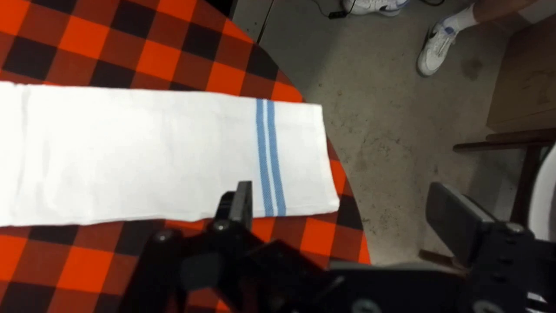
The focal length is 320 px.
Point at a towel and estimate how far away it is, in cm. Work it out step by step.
Position in the image: (120, 154)
Opposite edges: (169, 91), (169, 218)
Size in the image = 218 - 91 = 127 px
True size ~ 14.3 cm
Distance from the camera = focal length * true size / size in the image = 320 * 14.3 / 127 = 36.0 cm
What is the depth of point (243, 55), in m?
0.400
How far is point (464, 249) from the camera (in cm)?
13.1
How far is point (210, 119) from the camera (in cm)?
37.2
